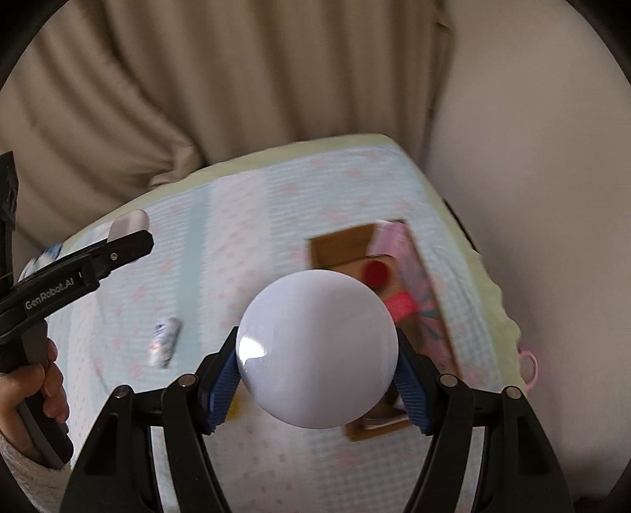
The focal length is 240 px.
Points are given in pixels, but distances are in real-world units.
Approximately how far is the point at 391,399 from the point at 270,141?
2.645 ft

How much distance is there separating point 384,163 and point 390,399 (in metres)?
0.548

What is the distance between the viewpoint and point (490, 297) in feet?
1.288

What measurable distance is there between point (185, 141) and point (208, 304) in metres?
0.558

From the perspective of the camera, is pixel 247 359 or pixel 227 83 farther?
pixel 227 83

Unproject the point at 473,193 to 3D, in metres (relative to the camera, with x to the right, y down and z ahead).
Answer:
(0.453, -0.220, 0.557)

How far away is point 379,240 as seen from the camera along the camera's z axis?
16.46 inches

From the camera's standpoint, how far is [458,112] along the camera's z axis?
482mm

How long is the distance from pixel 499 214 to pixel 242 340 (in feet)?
2.127

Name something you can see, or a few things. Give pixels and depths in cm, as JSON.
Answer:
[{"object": "small white tube", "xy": [164, 341], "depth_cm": 40.2}, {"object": "open cardboard box", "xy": [342, 244], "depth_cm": 41.1}, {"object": "round white lid", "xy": [316, 348], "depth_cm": 9.0}, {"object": "patterned cover", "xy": [256, 205], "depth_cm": 56.9}]

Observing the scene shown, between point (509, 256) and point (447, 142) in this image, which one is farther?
point (447, 142)

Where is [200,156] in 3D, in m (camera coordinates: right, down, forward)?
(-0.401, -0.401, 0.715)

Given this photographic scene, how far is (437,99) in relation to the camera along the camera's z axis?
1.776 ft

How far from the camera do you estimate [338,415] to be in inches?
3.39

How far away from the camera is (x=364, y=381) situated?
8.9 centimetres

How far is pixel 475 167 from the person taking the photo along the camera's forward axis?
1.678 feet

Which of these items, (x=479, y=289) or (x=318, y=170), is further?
(x=318, y=170)

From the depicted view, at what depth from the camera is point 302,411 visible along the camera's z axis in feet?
0.279
